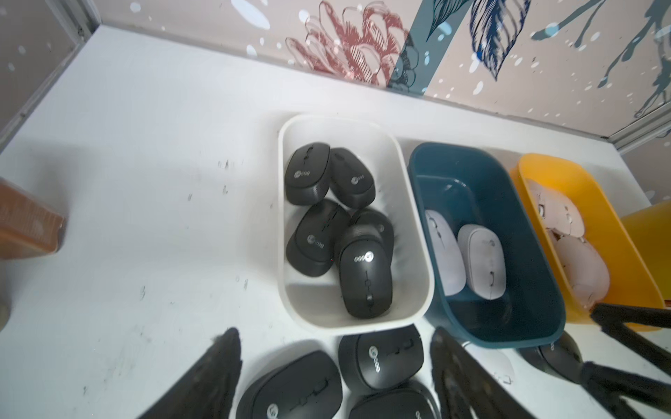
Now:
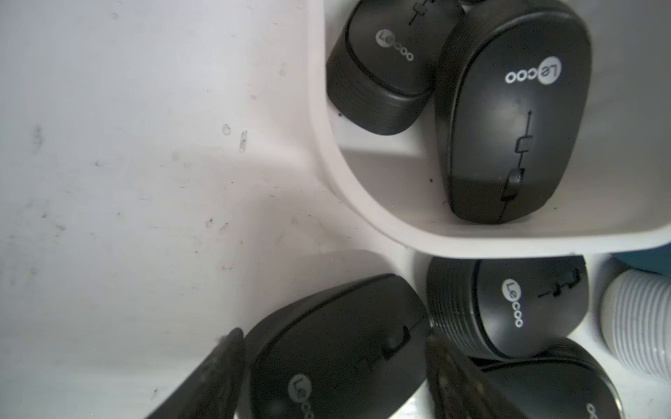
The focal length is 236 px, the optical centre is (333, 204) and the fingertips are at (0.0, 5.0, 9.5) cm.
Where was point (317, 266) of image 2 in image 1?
[282, 351]
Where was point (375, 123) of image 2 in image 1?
[310, 272]
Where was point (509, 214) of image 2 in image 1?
[373, 312]
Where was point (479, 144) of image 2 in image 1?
[351, 283]
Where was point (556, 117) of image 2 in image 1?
[377, 272]
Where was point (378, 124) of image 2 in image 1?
[312, 272]
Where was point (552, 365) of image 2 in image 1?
[399, 393]
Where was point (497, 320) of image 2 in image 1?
[370, 370]
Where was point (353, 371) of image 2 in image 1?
[298, 402]
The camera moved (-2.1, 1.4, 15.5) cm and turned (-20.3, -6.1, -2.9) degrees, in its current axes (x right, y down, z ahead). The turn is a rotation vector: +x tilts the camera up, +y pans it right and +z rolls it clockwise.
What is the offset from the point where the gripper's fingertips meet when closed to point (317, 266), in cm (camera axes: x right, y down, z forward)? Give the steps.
In image 1: (282, 351)
Lens distortion: small, but non-square pixels can throw off triangulation
Depth ≈ 12.9 cm
Right of the camera ≈ -0.9 cm
Down from the camera ≈ 3.2 cm
From the fingertips = (right, down, depth) − fingertips = (-0.9, 3.2, 12.9) − (0.0, 5.0, 9.5) = (-0.9, -1.8, 3.4) cm
If I closed now, would that point be between the fingertips? no
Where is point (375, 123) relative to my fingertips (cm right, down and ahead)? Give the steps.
In image 1: (310, 272)
Lens distortion: small, but non-square pixels can throw off triangulation
Depth ≈ 12.2 cm
Right of the camera ≈ 2.2 cm
Down from the camera ≈ -3.9 cm
From the fingertips = (right, down, depth) − fingertips = (2.2, -3.9, 12.2) − (0.0, 5.0, 9.5) = (2.2, -8.9, 2.7) cm
If I closed now, would that point be between the fingertips? no
